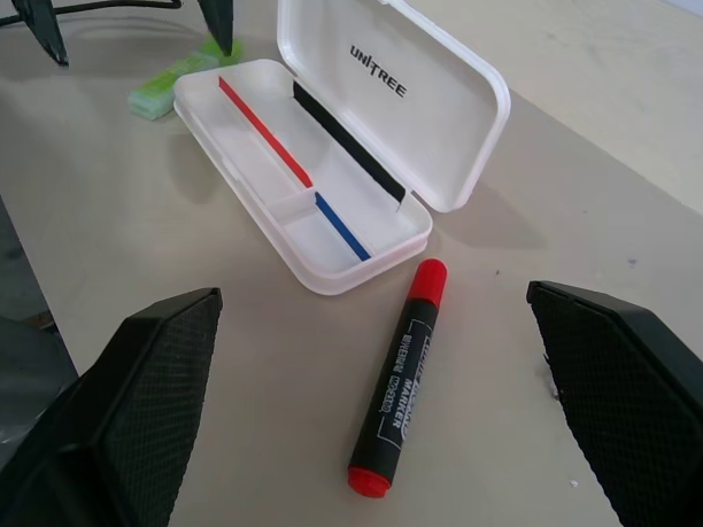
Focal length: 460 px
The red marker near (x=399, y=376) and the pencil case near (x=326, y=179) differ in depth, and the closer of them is the red marker.
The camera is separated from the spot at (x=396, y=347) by 213 mm.
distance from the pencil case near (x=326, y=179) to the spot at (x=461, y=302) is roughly 116 mm
